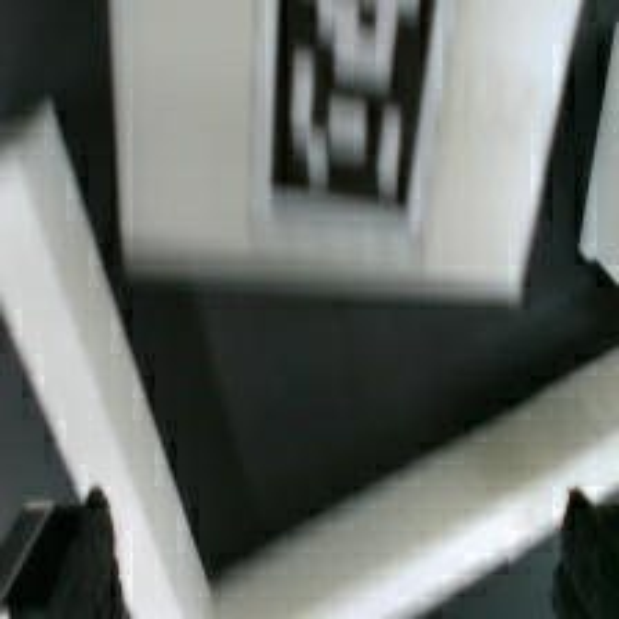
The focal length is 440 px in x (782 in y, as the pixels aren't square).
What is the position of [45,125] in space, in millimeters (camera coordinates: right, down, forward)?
(-99, -37, 162)

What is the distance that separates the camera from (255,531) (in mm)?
236

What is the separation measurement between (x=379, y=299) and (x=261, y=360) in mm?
59

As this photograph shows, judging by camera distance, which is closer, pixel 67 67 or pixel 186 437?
pixel 67 67

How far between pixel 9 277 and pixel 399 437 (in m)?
0.177

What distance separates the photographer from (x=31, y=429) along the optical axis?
20.1 centimetres

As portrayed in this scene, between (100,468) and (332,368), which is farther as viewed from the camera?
(332,368)

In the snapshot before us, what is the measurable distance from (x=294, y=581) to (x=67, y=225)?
0.143 meters

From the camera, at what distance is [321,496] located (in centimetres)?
23.6

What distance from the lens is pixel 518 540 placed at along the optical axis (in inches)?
8.96

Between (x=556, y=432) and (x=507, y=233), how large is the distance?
7.58 inches

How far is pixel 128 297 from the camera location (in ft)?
0.623

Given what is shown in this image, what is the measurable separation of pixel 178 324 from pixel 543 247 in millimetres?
175

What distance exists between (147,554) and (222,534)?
0.164 feet

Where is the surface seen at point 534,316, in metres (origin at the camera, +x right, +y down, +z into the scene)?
(0.113, 0.003, 0.224)

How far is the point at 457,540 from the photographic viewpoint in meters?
0.219

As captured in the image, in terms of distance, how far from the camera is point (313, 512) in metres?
0.238

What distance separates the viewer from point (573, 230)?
0.699 feet

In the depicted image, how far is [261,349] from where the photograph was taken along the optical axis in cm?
20.6

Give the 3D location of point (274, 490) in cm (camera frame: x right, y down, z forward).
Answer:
(-2.1, 5.5, 23.0)
